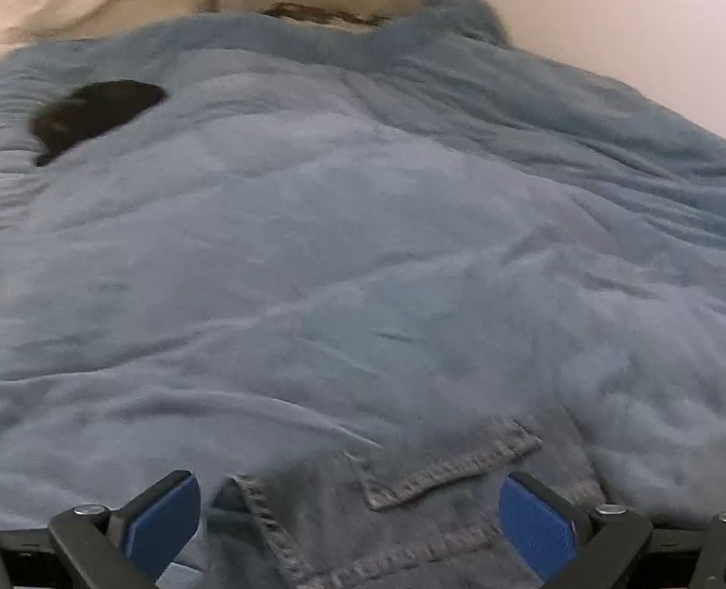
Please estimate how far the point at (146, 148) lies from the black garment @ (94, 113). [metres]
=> 0.304 metres
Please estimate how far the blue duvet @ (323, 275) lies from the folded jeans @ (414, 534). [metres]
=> 0.299 metres
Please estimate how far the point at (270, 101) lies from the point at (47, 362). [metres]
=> 0.753 metres
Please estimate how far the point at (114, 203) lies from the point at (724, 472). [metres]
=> 0.786 metres
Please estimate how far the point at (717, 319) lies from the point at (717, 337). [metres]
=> 0.041 metres
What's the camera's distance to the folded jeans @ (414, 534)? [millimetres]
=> 300 millimetres
